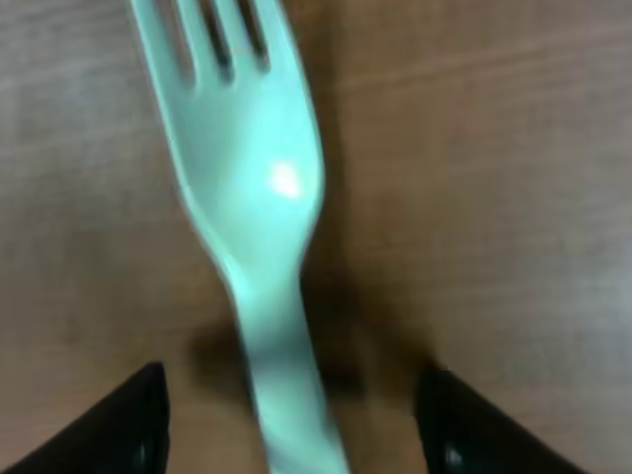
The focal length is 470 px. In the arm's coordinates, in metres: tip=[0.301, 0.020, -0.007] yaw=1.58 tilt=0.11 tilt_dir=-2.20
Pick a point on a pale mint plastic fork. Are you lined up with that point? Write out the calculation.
Pale mint plastic fork: at (246, 172)
Going straight down, the gripper lands at: (304, 384)
Gap right in the image ≈ -0.010 m
Gap up in the image ≈ 0.044 m
Image right, in the arm's axes = (cos(yaw), sin(yaw)) = (cos(1.58), sin(1.58)) = (-0.009, 1.000)
Image up, in the arm's axes = (-sin(yaw), cos(yaw)) = (-1.000, -0.009)
Move = gap right × image right + gap up × image up = -0.010 × (-0.009, 1.000) + 0.044 × (-1.000, -0.009) = (-0.044, -0.010) m
New position = tip + move = (0.301, 0.020) + (-0.044, -0.010) = (0.257, 0.010) m
Distance to move = √((-0.044)² + (-0.010)²) = 0.045 m
Lined up (within 0.02 m)? 0.045 ≥ 0.02, so no
